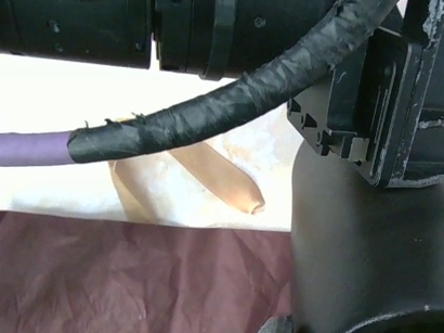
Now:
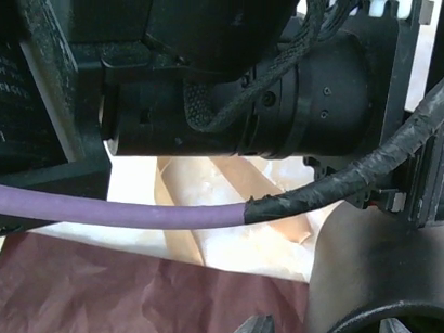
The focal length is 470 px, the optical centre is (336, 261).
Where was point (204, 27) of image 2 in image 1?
out of view
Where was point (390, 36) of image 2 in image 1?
out of view
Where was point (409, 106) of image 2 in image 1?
hidden
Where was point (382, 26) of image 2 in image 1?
out of view
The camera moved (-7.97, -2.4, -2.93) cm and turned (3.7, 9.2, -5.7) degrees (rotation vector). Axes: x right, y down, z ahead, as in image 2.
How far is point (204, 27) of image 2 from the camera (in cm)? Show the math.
Same point in image 1: out of view, so can't triangulate
Depth ≈ 12.6 cm
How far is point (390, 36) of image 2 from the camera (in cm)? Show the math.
Same point in image 1: out of view, so can't triangulate
Depth ≈ 19.0 cm
